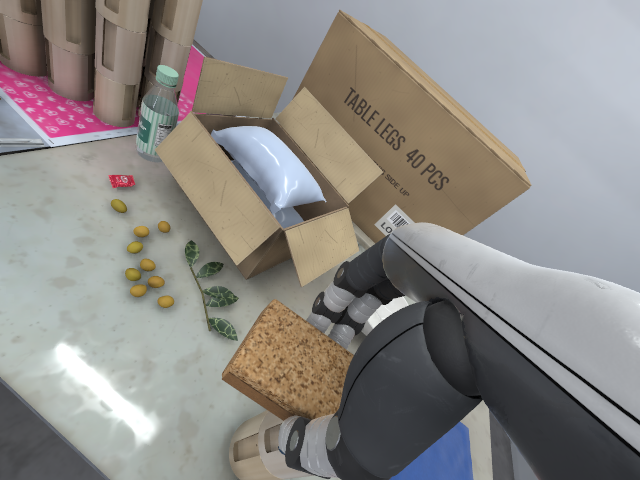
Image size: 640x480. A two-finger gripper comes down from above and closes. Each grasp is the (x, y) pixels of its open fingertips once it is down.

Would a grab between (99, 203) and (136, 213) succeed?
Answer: Yes

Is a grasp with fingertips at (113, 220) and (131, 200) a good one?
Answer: Yes

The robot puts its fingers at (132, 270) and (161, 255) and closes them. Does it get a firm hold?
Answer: No

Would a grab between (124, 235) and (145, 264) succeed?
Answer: No

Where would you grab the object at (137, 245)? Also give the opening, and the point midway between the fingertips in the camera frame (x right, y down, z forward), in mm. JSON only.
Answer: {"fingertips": [[125, 241], [144, 257]], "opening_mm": 38, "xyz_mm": [-291, 15, 440]}

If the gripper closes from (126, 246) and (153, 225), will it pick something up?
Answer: No

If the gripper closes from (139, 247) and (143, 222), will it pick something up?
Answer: No

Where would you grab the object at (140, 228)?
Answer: [[130, 225], [151, 243]]

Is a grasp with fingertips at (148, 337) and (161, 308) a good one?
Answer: No

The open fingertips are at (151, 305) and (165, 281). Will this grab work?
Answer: No

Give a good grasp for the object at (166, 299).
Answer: [[159, 315], [168, 292]]

